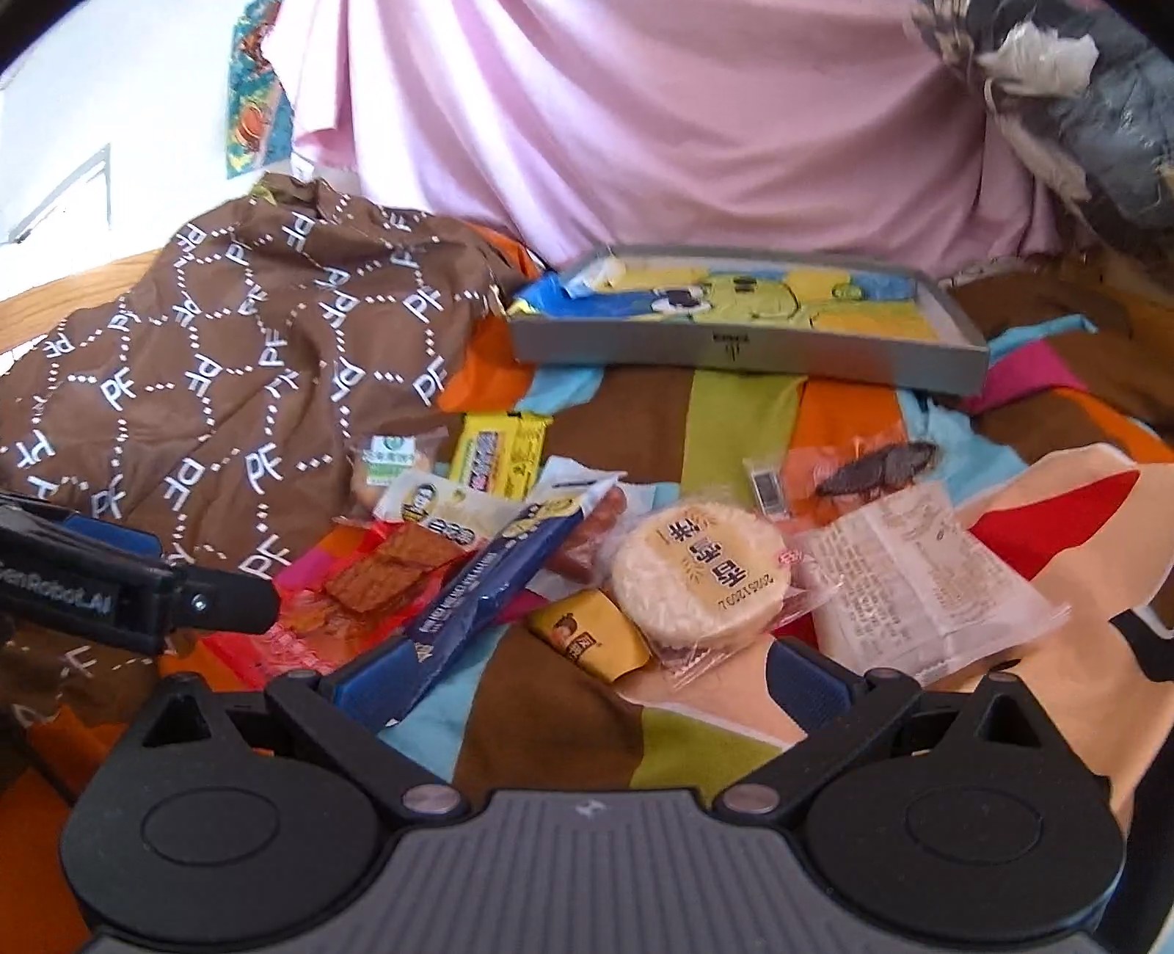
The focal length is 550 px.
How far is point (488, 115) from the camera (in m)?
0.494
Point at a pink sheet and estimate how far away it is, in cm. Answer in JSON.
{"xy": [661, 125], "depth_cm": 48.1}
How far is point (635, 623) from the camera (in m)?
0.205
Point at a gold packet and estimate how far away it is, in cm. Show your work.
Location: (591, 637)
Edge pixels: (573, 662), (615, 605)
Size in the image = sqrt((615 - 573)^2 + (662 - 605)^2) = 71 px
Physical size ≈ 2.9 cm
Distance = focal length * physical size / size in the image = 550 * 2.9 / 71 = 22.5 cm
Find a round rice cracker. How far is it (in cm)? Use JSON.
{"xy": [701, 577], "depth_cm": 20.7}
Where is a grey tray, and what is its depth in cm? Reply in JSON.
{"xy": [742, 346], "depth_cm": 33.5}
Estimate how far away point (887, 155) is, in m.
0.438
